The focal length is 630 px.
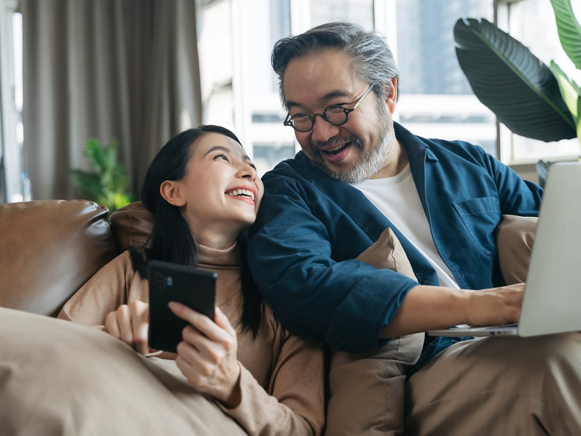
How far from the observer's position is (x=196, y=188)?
1.59 m

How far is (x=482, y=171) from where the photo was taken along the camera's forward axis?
5.80 ft

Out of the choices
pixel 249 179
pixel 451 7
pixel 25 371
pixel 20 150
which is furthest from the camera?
pixel 20 150

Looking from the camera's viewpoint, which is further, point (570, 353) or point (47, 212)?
point (47, 212)

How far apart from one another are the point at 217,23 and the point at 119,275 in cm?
411

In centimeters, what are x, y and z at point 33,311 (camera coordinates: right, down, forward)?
(-61, 22, 150)

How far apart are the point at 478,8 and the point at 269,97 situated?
1.67m

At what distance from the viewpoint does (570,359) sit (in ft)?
3.44

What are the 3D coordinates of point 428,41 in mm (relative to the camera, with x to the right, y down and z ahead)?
(1042, -1332, 4733)

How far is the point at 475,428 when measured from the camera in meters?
1.12

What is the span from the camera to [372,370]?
4.08 feet

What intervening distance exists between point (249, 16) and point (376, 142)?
355 centimetres

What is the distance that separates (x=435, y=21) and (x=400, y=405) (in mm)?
3974

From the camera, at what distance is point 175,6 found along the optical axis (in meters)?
5.21

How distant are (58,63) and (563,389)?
5.48m

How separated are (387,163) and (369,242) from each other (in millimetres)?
365

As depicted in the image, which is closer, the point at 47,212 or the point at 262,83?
the point at 47,212

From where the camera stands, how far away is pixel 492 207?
1.69m

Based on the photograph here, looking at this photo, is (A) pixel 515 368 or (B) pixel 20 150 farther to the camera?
(B) pixel 20 150

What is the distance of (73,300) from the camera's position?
148cm

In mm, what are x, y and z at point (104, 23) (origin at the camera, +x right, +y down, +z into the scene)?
(-1665, -1746, 5671)

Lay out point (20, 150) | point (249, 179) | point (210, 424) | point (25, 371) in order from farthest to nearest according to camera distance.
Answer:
point (20, 150) > point (249, 179) > point (210, 424) > point (25, 371)

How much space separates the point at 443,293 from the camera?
118 centimetres
